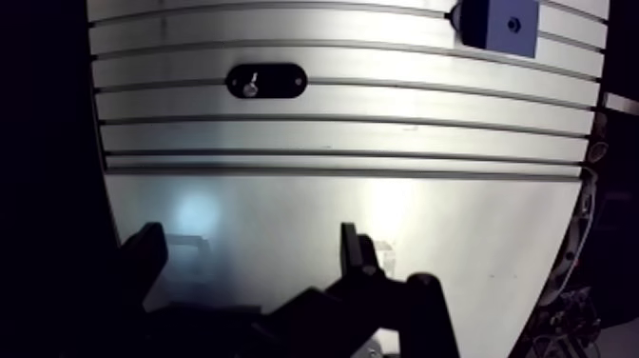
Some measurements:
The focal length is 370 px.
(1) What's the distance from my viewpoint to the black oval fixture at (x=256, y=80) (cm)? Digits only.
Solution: 44.0
